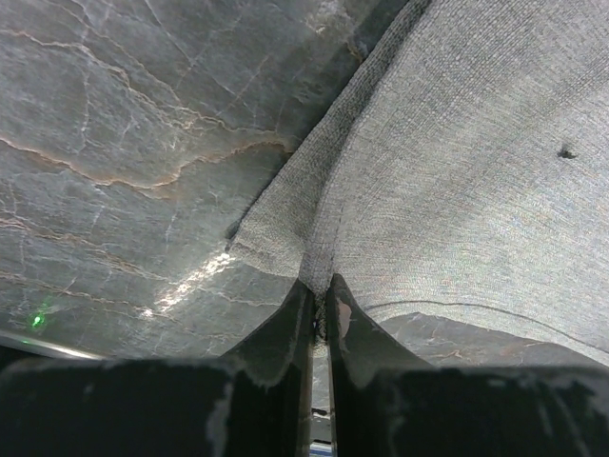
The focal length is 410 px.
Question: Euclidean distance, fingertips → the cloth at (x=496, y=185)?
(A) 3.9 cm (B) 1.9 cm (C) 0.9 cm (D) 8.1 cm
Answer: (D) 8.1 cm

